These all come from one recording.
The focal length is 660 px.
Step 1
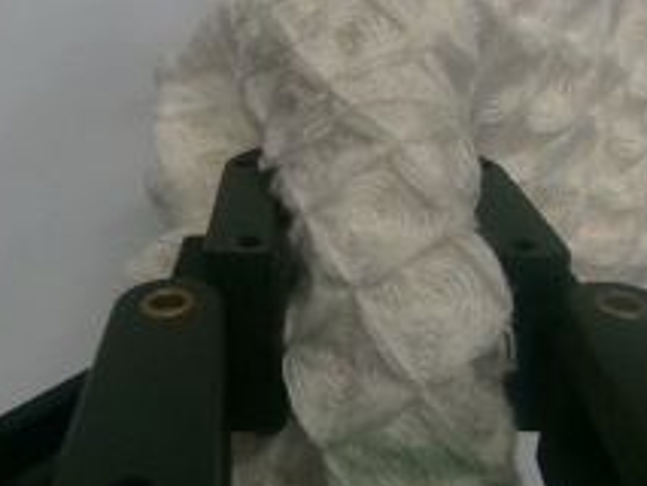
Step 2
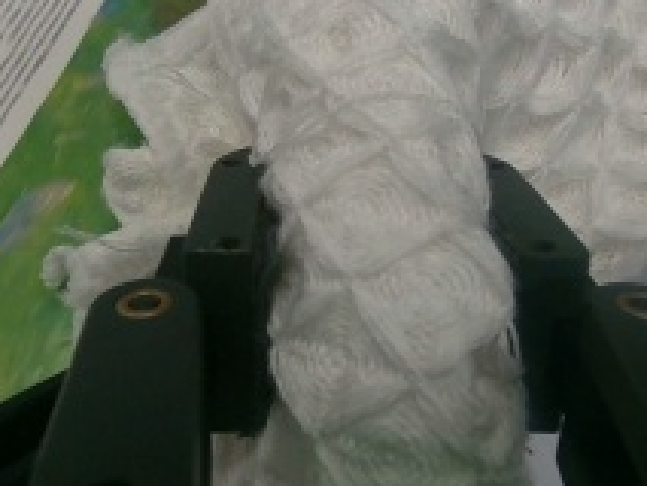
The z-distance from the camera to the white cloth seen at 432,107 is 8cm.
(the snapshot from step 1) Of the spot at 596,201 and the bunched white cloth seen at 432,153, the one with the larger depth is the spot at 596,201.
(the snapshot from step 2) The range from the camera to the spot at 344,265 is 7cm.
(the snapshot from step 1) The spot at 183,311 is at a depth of 7cm.
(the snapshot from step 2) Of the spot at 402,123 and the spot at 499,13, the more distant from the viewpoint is the spot at 499,13.
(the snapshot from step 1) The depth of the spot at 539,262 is 8cm.
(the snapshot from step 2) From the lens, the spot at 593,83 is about 11cm away.
